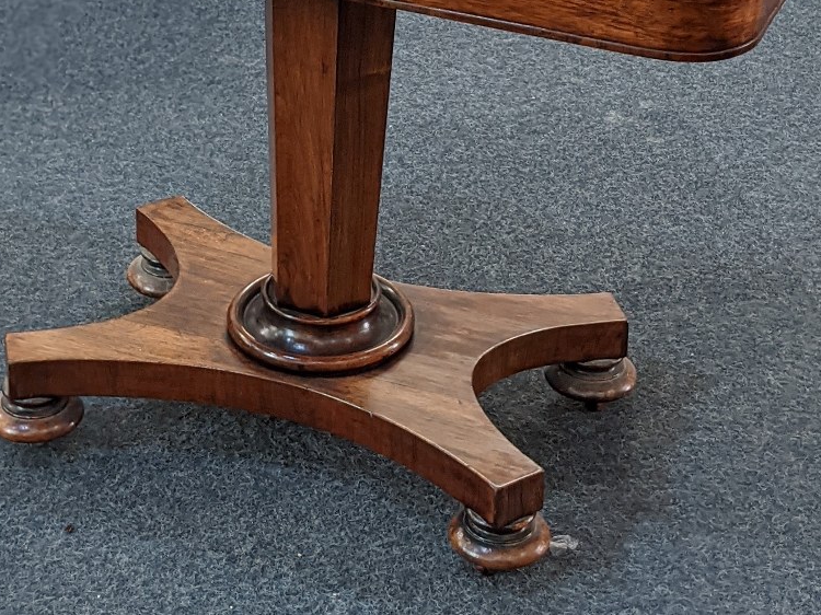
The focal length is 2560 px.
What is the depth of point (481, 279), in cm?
280.0
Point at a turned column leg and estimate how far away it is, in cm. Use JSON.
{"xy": [323, 193], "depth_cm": 241.0}
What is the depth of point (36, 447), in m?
2.521
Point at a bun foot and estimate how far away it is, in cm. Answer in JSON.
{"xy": [499, 541], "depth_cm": 235.4}
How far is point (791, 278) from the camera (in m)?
2.815
